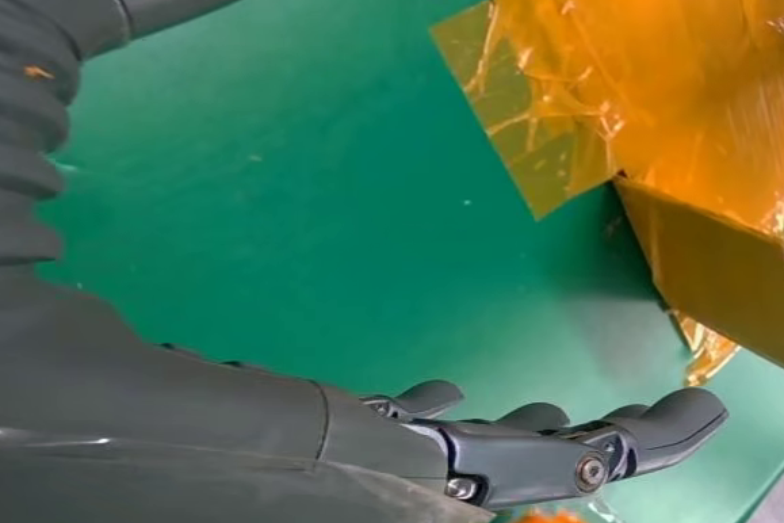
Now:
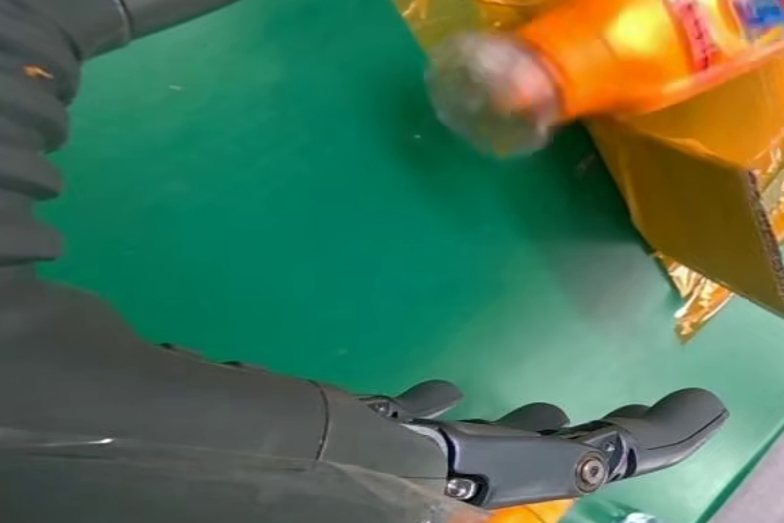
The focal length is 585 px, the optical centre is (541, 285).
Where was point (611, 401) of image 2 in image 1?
hidden
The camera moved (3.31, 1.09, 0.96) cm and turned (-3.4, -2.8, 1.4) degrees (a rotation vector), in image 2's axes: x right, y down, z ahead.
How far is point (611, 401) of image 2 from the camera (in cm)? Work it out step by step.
Same point in image 1: hidden, so can't triangulate
Depth: about 40.0 cm
